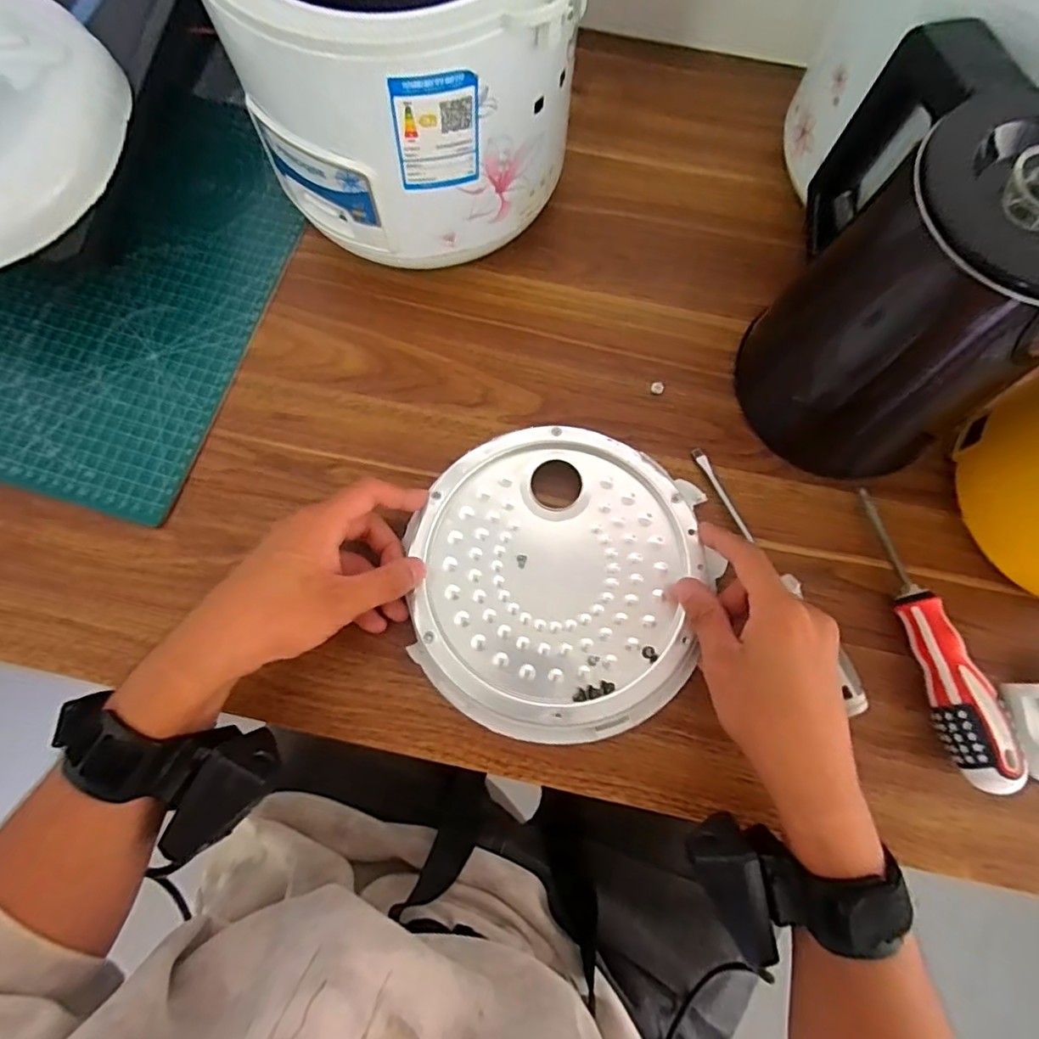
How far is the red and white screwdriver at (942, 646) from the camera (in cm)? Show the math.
Edge pixels: (866, 490), (1000, 795)
Physical size across the view ≈ 20.7 cm
Size in the image = sqrt((1000 - 866)^2 + (795 - 490)^2) = 333 px
Focal length ≈ 580 px
Depth = focal length * physical size / size in the image = 580 * 20.7 / 333 = 36.1 cm
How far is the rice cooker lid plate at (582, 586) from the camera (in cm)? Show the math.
Edge pixels: (409, 555), (716, 555)
Physical size across the view ≈ 19.3 cm
Size in the image = 716 - 409 = 307 px
Depth = focal length * physical size / size in the image = 580 * 19.3 / 307 = 36.5 cm
